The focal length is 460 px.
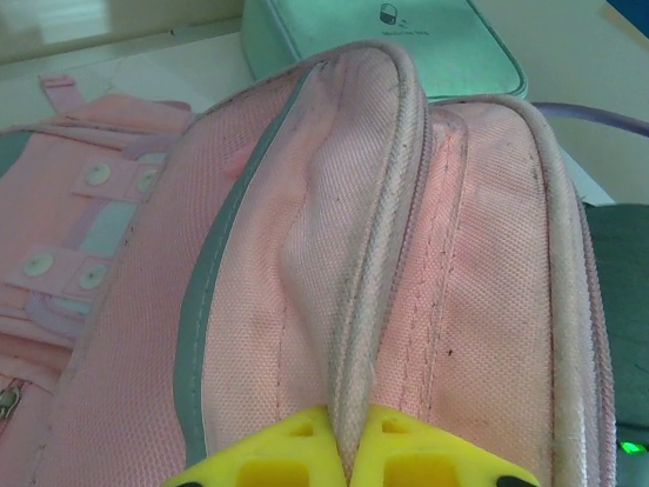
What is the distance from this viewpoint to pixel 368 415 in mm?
84

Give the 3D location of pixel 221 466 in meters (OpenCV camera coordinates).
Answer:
(-0.015, 0.033, 0.067)

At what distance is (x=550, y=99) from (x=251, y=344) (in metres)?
0.690

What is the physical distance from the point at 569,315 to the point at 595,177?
26.08 inches

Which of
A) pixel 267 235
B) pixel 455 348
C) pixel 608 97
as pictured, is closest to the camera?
pixel 455 348

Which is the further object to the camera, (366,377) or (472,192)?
(472,192)

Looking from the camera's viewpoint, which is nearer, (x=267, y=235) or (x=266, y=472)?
(x=266, y=472)

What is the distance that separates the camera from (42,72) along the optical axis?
0.429 meters

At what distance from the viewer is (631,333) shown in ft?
0.328

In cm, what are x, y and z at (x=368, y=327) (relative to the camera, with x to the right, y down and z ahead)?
(0.8, 1.6, 8.5)

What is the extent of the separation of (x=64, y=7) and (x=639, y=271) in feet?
1.632

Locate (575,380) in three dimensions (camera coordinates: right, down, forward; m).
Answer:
(0.047, 0.025, 0.083)

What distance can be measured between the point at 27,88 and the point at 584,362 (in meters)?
0.479

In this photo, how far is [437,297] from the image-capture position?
0.330 feet

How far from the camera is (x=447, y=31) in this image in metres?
0.478

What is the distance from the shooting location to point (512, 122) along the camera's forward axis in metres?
0.118

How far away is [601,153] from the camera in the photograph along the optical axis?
628 mm

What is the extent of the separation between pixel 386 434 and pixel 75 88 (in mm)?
459

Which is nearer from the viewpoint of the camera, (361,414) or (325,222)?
(361,414)

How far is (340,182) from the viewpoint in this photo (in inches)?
4.29

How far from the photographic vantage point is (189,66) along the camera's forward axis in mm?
483

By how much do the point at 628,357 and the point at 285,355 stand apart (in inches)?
3.01

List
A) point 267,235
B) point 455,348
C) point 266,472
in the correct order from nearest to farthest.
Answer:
point 266,472 → point 455,348 → point 267,235
